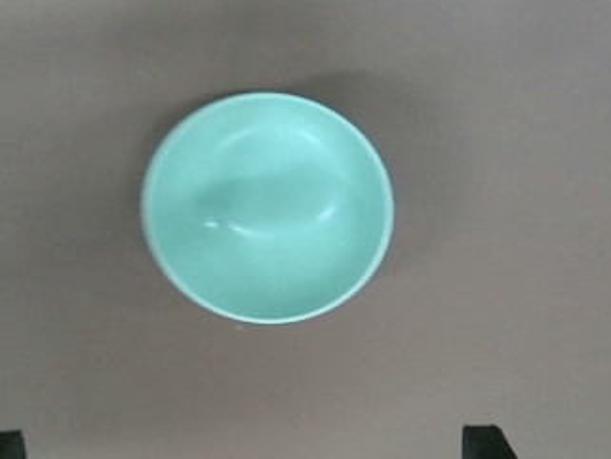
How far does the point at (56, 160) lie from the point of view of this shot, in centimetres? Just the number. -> 44.2
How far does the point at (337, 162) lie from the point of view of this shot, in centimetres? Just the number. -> 42.2
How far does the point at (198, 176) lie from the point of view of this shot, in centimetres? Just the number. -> 42.8
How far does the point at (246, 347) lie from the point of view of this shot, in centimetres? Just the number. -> 49.3
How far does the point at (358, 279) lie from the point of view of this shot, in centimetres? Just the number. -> 41.6
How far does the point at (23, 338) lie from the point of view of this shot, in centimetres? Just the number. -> 48.9
